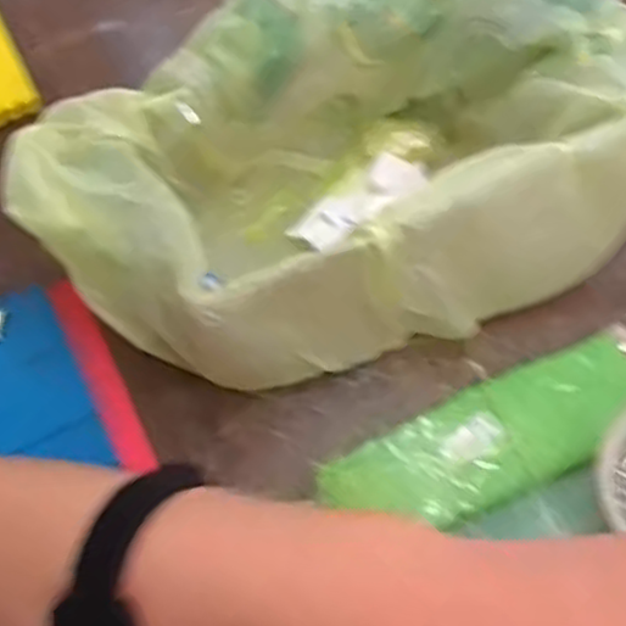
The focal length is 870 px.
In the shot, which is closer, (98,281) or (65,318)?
(98,281)

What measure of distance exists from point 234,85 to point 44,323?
16.8 centimetres

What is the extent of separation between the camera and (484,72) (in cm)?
47.7

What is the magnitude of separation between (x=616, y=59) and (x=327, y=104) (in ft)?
0.522

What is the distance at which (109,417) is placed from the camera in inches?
18.37

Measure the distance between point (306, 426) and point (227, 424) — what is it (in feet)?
0.143

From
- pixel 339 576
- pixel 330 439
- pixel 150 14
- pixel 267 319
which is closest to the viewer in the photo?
pixel 339 576

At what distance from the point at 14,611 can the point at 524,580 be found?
17.6 cm

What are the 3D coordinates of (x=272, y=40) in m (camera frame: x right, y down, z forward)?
(-0.022, -0.144, 0.461)

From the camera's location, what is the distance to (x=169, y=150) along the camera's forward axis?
46.7cm

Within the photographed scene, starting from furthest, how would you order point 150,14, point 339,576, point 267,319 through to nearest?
1. point 150,14
2. point 267,319
3. point 339,576

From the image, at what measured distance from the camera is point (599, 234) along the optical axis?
1.546 ft

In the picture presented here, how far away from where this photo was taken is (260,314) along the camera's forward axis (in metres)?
0.428

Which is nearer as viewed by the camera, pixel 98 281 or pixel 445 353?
pixel 98 281

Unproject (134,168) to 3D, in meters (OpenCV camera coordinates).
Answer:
(-0.089, -0.072, 0.435)

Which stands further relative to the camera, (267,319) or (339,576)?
(267,319)

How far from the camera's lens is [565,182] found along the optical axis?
433 mm

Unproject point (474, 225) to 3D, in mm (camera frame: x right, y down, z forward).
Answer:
(80, -43, 431)

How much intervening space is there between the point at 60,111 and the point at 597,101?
27.3cm

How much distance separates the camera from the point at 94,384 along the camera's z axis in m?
0.472

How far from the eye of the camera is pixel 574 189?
43.8 centimetres

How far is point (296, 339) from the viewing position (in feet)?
1.489

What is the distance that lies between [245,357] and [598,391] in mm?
189
